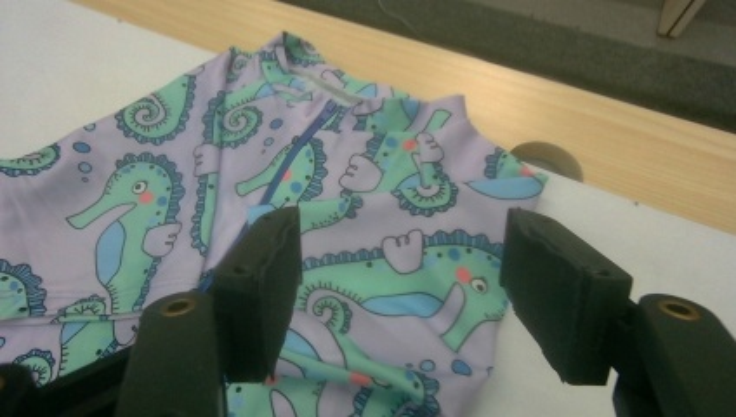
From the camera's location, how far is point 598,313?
0.069 metres

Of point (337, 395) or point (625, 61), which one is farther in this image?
point (625, 61)

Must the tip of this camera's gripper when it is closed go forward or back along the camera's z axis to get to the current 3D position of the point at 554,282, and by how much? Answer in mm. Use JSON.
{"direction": "back", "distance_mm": 35}

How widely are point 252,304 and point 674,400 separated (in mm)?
64

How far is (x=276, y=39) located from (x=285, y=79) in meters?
0.031

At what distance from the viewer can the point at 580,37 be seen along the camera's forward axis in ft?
4.158

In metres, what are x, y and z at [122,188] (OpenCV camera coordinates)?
(-0.147, -0.012, 0.224)

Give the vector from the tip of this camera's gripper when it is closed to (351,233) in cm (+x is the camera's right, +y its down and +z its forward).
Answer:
(-1.7, 0.7, 8.7)

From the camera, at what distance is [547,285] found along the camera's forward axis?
80 mm

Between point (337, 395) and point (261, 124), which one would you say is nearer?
point (337, 395)

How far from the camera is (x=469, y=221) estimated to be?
197 millimetres

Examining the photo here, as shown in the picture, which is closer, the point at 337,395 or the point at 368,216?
the point at 337,395

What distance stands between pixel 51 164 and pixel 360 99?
182 mm

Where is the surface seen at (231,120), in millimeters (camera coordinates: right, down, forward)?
(-87, -56, 242)

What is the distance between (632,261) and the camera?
7.52 inches

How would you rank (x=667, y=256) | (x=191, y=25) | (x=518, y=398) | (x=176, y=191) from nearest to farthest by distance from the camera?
(x=518, y=398), (x=667, y=256), (x=176, y=191), (x=191, y=25)

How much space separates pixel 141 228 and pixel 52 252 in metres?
0.045

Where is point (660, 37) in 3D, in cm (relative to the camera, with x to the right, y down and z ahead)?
(97.8, -57.2, 125.1)

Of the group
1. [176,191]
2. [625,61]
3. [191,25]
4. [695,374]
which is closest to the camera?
[695,374]

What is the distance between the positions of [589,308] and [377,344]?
11.7 centimetres

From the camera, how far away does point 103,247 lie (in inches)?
8.10

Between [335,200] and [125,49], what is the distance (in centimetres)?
22.8

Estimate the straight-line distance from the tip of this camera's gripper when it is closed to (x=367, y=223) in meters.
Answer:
0.089

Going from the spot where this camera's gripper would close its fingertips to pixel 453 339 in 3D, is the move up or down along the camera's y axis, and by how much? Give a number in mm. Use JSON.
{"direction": "down", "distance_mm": 53}

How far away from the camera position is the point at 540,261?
0.269 feet

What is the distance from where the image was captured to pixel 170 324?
62 millimetres

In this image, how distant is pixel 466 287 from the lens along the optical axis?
7.25 inches
